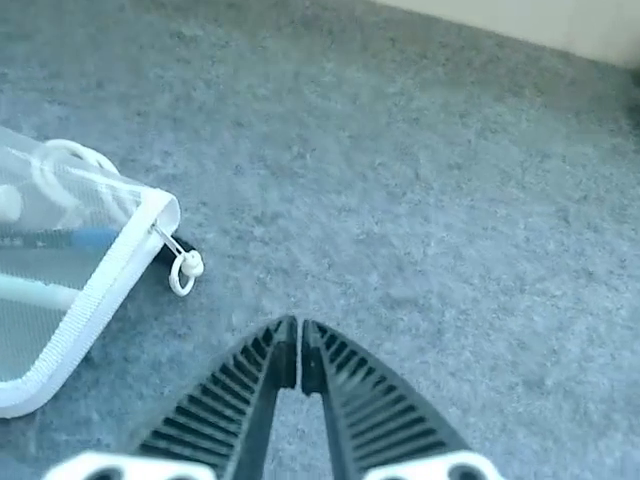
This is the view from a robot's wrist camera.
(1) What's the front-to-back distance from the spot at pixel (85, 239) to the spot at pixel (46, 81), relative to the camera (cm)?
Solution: The spot at pixel (46, 81) sits 5.8 cm further back.
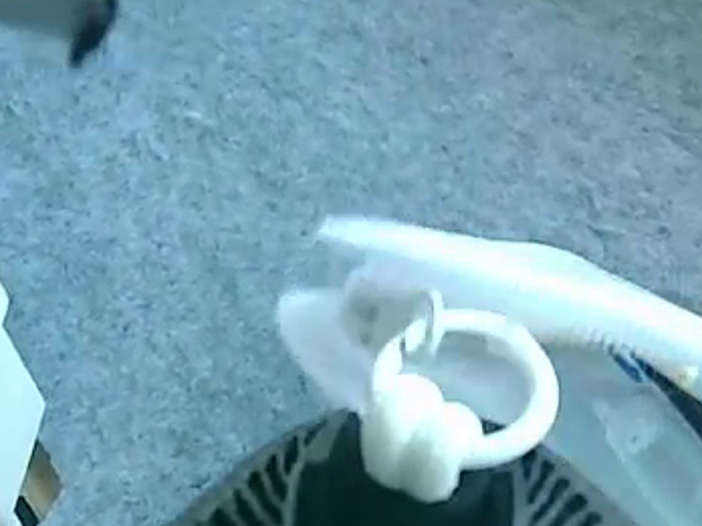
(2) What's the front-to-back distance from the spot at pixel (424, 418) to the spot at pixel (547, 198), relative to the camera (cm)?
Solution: The spot at pixel (547, 198) sits 24.2 cm further back.
